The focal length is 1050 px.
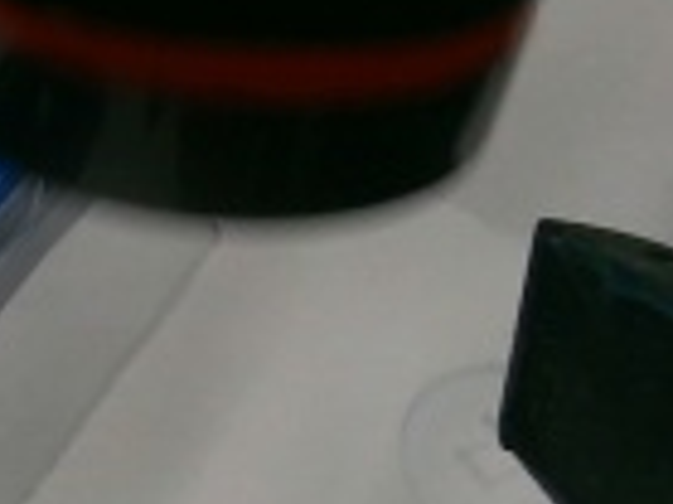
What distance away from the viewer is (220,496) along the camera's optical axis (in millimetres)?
175

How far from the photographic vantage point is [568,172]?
24.3 centimetres

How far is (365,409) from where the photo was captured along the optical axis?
192 mm

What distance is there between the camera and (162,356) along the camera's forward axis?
19.4 cm

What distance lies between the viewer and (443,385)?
0.649 ft

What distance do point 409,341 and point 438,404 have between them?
1.5 centimetres

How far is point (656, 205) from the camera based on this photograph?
23.8cm

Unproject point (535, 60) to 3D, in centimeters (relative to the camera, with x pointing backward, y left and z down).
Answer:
(-27.1, -4.4, -4.4)

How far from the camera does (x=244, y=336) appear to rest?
0.658ft

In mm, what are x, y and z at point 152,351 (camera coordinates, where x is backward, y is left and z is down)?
(-195, 34, 18)

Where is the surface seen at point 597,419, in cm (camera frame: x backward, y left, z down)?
(-9.5, -2.1, 1.4)

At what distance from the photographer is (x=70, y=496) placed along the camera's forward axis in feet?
0.559

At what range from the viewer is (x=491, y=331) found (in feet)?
0.684
